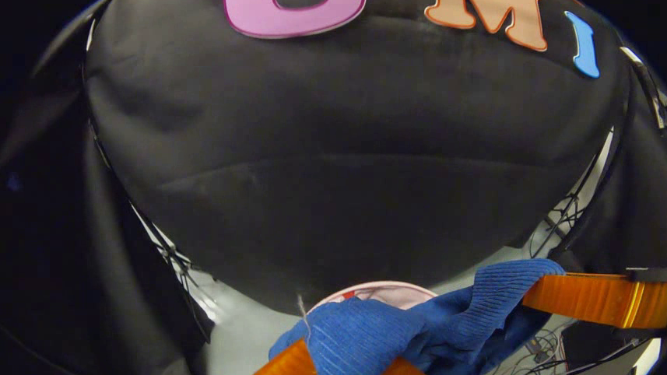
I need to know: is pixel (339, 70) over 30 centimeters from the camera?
Yes

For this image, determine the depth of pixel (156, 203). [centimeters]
Around 52.3 centimeters

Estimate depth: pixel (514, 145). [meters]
Around 0.506 meters

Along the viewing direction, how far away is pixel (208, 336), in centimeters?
Around 71.3 centimeters

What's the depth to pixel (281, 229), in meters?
Around 0.619 meters

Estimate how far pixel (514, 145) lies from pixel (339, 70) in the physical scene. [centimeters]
Around 46.6 centimeters

